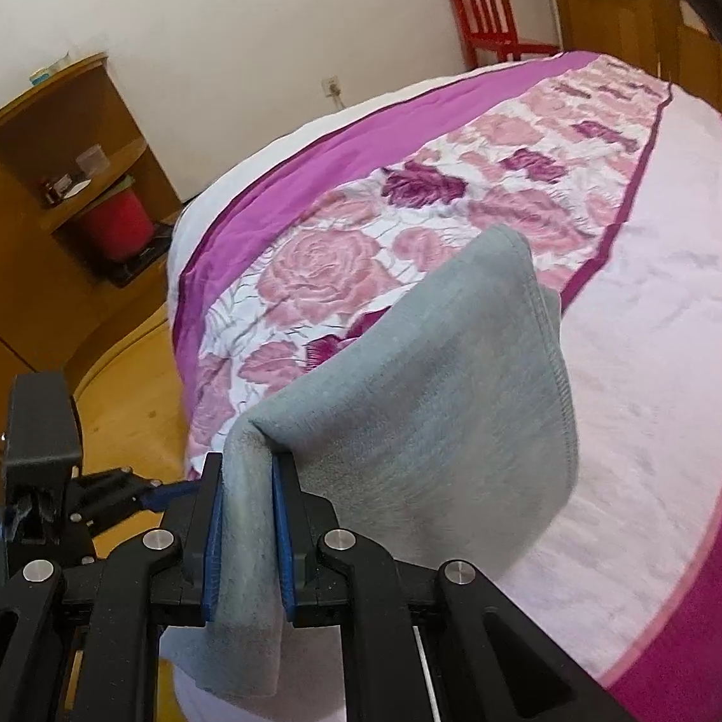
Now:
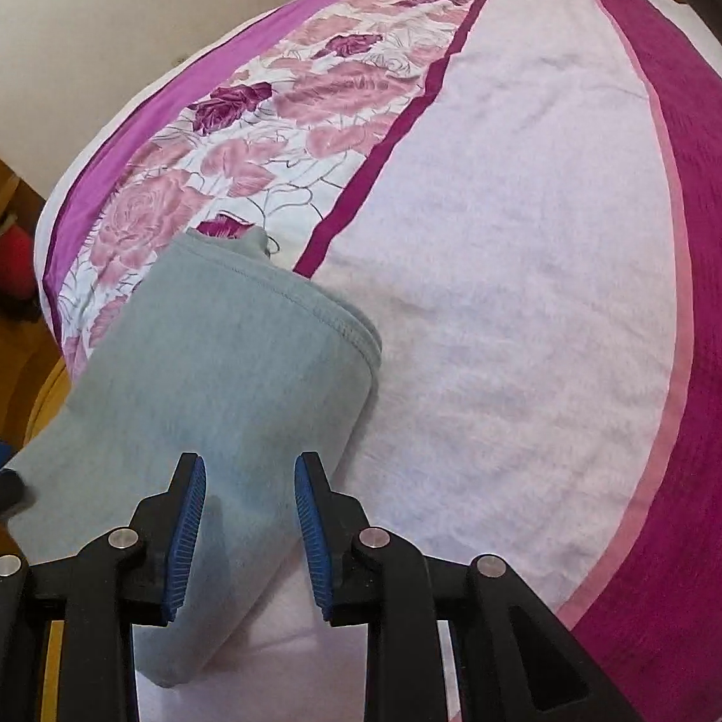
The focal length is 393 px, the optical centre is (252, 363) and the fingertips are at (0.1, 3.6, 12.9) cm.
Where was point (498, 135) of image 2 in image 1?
[641, 325]
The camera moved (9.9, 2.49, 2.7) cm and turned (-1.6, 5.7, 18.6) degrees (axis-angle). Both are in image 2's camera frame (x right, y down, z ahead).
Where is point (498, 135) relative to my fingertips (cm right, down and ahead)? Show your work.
In image 1: (641, 325)
Lens distortion: large, but it has little effect on this depth
With the camera's turn undone = (641, 325) rotated by (1.6, -5.7, -18.6) degrees = (543, 211)
Disparity in y = 211 - 135 = 76 px
Pixels from centre = 211 - 363 = -152 px
Depth = (focal length * move down - pixels from centre * move ahead) / disparity = (393 * 2.49 - (-152) * 2.7) / 76 = (978.57 - (-410.4)) / 76 = 1388.97 / 76 = 18.3 cm
Right of the camera ≈ 15.8 cm
Down from the camera ≈ -14.7 cm
From the fingertips = (right, down, depth) - fingertips = (15.8, -14.7, 18.3) - (0.1, 3.6, 12.9) = (15.7, -18.3, 5.4) cm
Between the fingers? no
